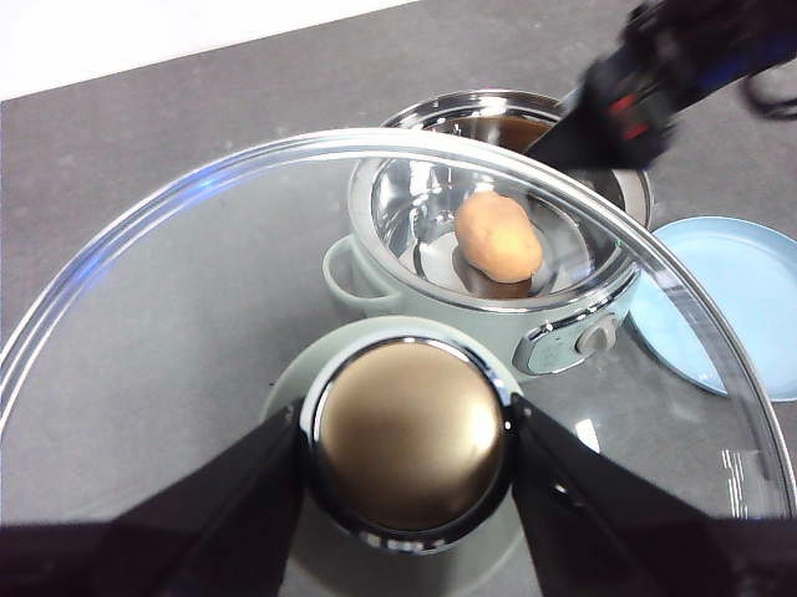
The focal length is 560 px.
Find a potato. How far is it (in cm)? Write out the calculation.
Position in the image: (493, 230)
Edge pixels: (474, 193), (518, 281)
Size in pixels = √((518 - 474)² + (281 - 193)²) = 98 px
Actual size ≈ 8.5 cm
Depth = focal length × actual size / size in pixels = 560 × 8.5 / 98 = 48.6 cm
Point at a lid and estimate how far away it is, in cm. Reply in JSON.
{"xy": [142, 363], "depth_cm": 52.2}
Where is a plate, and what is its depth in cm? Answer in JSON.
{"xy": [742, 261], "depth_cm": 55.5}
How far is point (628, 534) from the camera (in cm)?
7.3
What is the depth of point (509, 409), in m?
0.119
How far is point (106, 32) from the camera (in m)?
0.723
